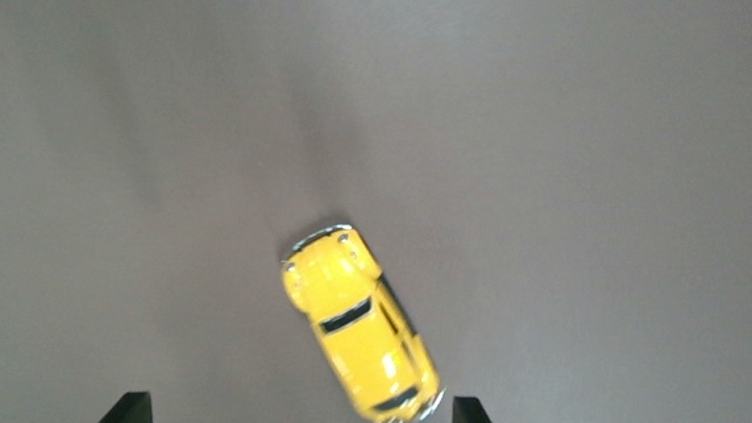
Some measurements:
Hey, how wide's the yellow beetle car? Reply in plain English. roughly 4.7 cm
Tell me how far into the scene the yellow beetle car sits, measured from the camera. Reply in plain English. About 25.1 cm from the camera.
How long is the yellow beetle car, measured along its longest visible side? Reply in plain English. That's around 11.1 cm.
